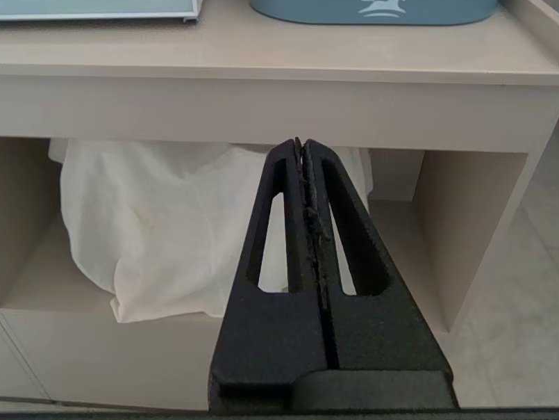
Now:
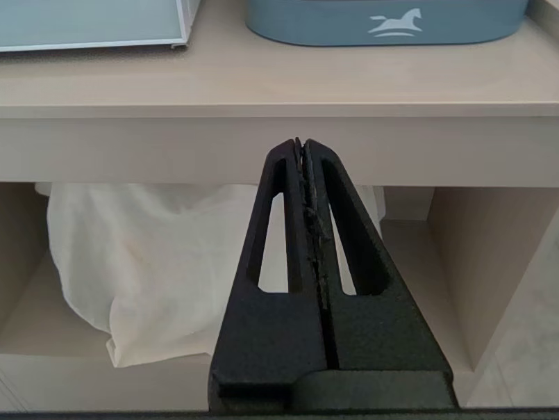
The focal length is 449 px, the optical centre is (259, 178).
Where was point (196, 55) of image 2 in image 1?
[205, 29]
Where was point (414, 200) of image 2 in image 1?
[402, 179]
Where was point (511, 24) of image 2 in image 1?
[485, 10]
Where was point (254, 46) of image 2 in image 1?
[256, 22]
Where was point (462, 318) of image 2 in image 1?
[440, 286]
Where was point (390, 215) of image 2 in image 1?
[378, 193]
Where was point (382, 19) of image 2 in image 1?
[371, 1]
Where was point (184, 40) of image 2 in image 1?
[195, 14]
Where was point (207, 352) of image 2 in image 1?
[205, 310]
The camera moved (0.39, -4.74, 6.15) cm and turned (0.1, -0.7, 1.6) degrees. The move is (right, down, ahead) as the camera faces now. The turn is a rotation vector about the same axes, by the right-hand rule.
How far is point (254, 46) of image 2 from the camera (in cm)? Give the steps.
Match in image 1: (256, 22)
Lens distortion: small
Without the rotation = (256, 22) rotated by (-0.1, 0.7, -1.6) degrees = (257, 23)
Disparity in y = 23 - 46 = -23 px
Pixels from centre = 23 - 178 = -155 px
Depth = (focal length · move down - pixels from centre · move ahead) / disparity = (449 · (-4.74) - (-155) · 6.15) / (-23) = (-2128.26 - (-953.25)) / (-23) = -1175.01 / (-23) = 51.1 cm
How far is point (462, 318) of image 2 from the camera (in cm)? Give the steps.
Match in image 1: (440, 286)
Lens distortion: small
Without the rotation = (440, 286) rotated by (-0.1, 0.7, -1.6) degrees = (449, 282)
Disparity in y = 282 - 318 = -36 px
Pixels from centre = 282 - 178 = 104 px
Depth = (focal length · move down - pixels from centre · move ahead) / disparity = (449 · (-4.74) - 104 · 6.15) / (-36) = (-2128.26 - 639.6) / (-36) = -2767.86 / (-36) = 76.9 cm
